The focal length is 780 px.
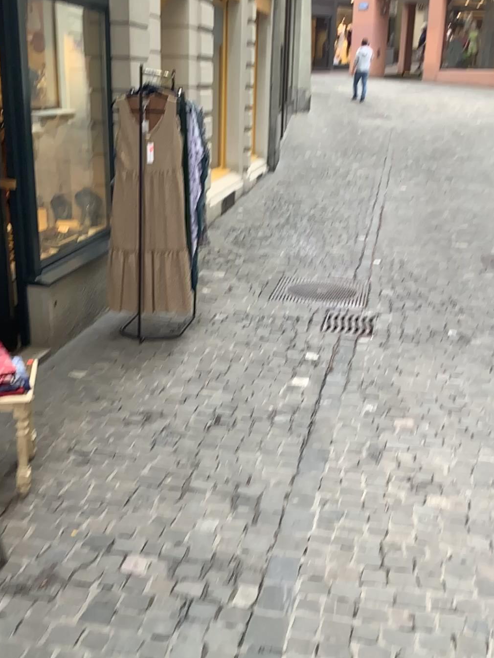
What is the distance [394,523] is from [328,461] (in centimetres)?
61

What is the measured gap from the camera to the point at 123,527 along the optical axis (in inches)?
118

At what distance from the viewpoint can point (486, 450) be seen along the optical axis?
3.70 meters

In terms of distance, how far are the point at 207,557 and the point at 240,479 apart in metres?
0.62

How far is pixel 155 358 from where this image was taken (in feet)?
15.6

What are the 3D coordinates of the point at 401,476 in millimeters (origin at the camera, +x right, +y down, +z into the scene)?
(695, 662, 3472)

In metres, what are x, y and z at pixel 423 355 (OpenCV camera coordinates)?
(1.09, 0.16, 4.80)

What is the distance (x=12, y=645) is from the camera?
2.31 m

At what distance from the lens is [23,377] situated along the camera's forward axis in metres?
3.16

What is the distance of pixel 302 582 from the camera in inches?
104

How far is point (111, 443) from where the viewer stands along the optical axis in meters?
3.72

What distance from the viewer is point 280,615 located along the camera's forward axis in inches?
97.6

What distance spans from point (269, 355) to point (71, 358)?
1.23m

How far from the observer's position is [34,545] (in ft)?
9.30

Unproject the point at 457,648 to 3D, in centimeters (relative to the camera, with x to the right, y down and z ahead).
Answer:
(64, 97, 233)

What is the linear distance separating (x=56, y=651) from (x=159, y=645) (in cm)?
30
